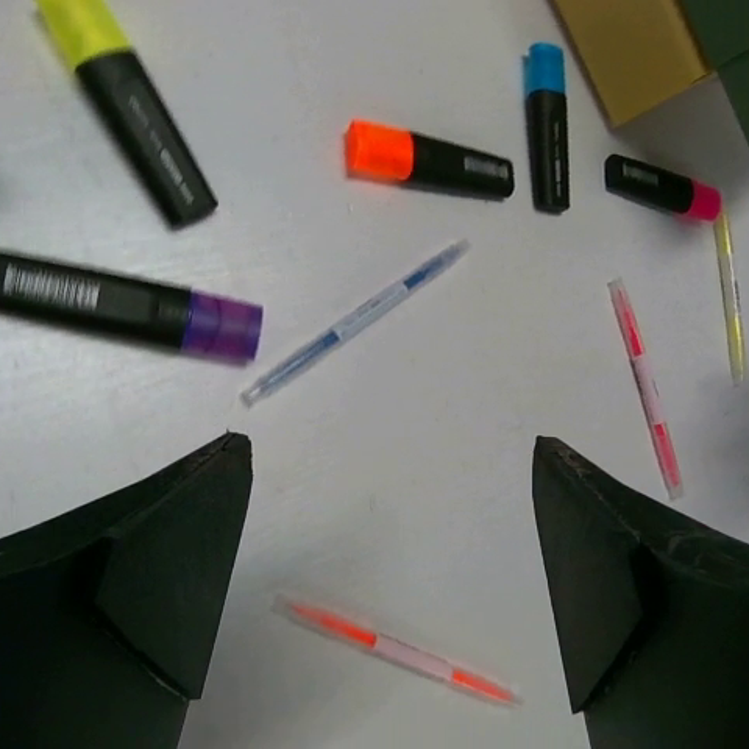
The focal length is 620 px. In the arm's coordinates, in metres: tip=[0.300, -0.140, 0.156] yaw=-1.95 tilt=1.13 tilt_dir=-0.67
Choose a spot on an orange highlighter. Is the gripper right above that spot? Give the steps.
Orange highlighter: pixel (314, 617)
Spot straight below the gripper: (229, 463)
Error right in the image ≈ 0.043 m
Error up in the image ≈ -0.071 m
Image right, in the arm's axes = (cos(yaw), sin(yaw)) = (cos(-1.95), sin(-1.95)) = (-0.370, -0.929)
Image up, in the arm's axes = (-sin(yaw), cos(yaw)) = (0.929, -0.370)
Move = error right × image right + error up × image up = 0.043 × (-0.370, -0.929) + (-0.071) × (0.929, -0.370) = (-0.082, -0.014) m
Target = tip + move = (0.300, -0.140) + (-0.082, -0.014) = (0.218, -0.154) m
Distance to move = √((-0.082)² + (-0.014)²) = 0.083 m
Lined up (within 0.02 m)? 0.083 ≥ 0.02, so no
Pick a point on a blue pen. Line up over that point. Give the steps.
Blue pen: pixel (383, 303)
Spot straight below the gripper: (229, 463)
Error right in the image ≈ 0.071 m
Error up in the image ≈ 0.083 m
Image right, in the arm's axes = (cos(yaw), sin(yaw)) = (cos(-1.95), sin(-1.95)) = (-0.370, -0.929)
Image up, in the arm's axes = (-sin(yaw), cos(yaw)) = (0.929, -0.370)
Move = error right × image right + error up × image up = 0.071 × (-0.370, -0.929) + 0.083 × (0.929, -0.370) = (0.051, -0.097) m
Target = tip + move = (0.300, -0.140) + (0.051, -0.097) = (0.351, -0.237) m
Distance to move = √(0.051² + (-0.097)²) = 0.110 m
Lined up to begin with (within 0.02 m)? 0.110 ≥ 0.02, so no
